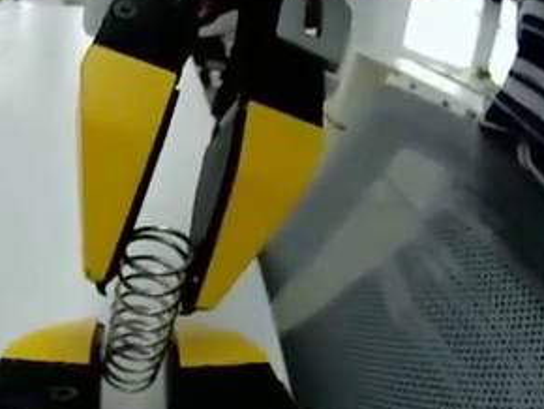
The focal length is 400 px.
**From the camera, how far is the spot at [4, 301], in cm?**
Around 18.9cm.

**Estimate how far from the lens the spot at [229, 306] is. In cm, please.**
Close to 25.9cm.

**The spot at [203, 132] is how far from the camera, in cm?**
About 51.1cm from the camera.

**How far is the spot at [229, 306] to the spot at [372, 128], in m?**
They're about 0.164m apart.

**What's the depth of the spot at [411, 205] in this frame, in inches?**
Its depth is about 10.7in.

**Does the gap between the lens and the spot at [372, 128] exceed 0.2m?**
Yes.

